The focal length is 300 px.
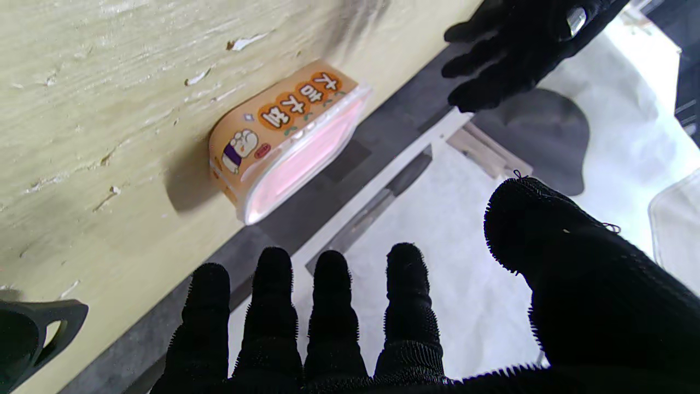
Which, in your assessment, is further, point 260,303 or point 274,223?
point 274,223

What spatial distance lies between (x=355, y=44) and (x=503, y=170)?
588mm

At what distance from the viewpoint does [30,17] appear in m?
0.092

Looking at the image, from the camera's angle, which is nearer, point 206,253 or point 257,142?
point 257,142

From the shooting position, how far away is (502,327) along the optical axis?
0.526 meters

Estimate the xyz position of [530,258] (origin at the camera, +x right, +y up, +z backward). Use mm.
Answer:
(43, -14, -68)

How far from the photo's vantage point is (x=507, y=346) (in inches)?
20.13

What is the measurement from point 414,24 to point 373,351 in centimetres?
50.2

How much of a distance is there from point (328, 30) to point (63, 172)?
0.210 meters

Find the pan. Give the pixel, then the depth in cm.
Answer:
(33, 328), 14.2 cm

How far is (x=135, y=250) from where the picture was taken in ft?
0.869

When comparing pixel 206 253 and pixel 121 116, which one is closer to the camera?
pixel 121 116

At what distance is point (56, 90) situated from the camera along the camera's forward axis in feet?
0.376

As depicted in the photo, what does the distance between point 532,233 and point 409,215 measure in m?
0.538

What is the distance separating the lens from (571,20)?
175 mm

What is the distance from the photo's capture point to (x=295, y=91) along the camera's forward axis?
24.7 centimetres

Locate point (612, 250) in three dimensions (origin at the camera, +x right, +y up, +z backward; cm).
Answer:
(5.2, -1.0, -5.6)

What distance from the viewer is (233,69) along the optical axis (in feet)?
0.628
